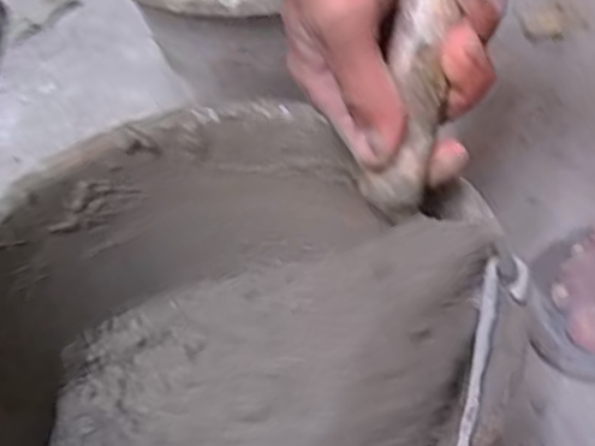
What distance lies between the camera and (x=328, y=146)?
1.271 ft

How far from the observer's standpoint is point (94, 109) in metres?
0.656

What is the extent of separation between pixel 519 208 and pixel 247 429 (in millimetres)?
340

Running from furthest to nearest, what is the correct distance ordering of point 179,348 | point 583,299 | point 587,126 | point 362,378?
point 587,126 > point 583,299 > point 179,348 > point 362,378

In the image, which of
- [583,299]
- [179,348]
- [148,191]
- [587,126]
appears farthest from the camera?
[587,126]

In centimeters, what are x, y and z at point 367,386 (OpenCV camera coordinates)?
(2.4, 5.5, 25.9)

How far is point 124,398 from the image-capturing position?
34.4 cm

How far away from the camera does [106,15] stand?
2.439 ft

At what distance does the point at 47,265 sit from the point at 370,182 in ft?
0.555

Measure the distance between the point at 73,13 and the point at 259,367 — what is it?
57.8 cm

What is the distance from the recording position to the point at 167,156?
394 millimetres

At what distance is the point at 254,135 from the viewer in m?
0.389

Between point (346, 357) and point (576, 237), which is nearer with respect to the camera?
point (346, 357)

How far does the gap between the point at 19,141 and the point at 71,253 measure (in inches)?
11.21

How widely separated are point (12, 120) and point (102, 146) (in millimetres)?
311

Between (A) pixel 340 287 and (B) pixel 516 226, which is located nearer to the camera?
(A) pixel 340 287

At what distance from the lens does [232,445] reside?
26.4 centimetres

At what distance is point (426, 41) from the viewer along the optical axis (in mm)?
292

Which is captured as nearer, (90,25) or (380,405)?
(380,405)

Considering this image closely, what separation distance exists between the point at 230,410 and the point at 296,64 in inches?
5.35

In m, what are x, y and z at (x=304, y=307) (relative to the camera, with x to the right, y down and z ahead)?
(0.003, 0.031, 0.284)

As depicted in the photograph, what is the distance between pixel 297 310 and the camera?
286mm

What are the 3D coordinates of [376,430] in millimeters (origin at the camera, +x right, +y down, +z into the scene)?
(27, 71, 263)
